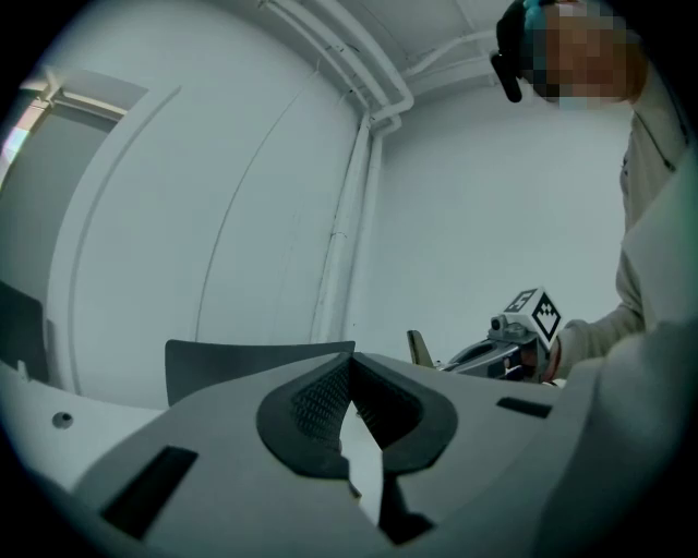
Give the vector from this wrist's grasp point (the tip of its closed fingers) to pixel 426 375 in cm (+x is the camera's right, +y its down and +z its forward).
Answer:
(2.7, -0.8, -4.6)

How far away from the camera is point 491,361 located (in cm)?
15.2

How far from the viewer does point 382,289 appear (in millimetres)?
1071

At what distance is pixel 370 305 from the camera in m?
1.076

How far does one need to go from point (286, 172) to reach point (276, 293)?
575mm

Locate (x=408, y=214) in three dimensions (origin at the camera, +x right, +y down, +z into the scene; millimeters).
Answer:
(432, -453, 1124)

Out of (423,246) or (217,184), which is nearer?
(217,184)

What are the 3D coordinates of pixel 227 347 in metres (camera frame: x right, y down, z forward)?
(-0.381, 0.223, 0.423)

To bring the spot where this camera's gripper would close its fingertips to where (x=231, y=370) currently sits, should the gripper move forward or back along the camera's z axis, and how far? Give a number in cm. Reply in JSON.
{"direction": "forward", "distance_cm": 31.5}

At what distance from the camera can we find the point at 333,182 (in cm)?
92.7

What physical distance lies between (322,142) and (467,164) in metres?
1.096

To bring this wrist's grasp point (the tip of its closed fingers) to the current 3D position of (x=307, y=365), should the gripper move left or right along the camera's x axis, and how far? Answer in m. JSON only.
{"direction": "left", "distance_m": 0.030}

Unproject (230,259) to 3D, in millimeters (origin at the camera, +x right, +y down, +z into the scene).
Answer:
(-439, -60, 533)

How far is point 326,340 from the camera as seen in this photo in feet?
2.507

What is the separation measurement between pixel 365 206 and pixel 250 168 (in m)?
0.762

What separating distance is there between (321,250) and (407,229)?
2.075ft

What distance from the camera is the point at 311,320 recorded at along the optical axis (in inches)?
32.48

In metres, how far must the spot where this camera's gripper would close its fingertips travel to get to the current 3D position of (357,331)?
0.858

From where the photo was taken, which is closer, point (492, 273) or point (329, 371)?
point (329, 371)

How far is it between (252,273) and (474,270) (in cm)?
113.7

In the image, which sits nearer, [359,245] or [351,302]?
[351,302]

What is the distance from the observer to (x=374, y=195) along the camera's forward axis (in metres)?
1.123

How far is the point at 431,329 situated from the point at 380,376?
3.128 feet

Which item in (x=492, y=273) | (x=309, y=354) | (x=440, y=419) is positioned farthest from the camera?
(x=492, y=273)

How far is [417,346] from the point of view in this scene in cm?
19.4

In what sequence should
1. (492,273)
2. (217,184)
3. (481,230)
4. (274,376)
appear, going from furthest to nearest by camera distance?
1. (481,230)
2. (492,273)
3. (217,184)
4. (274,376)

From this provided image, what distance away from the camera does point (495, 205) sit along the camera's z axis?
82.2cm
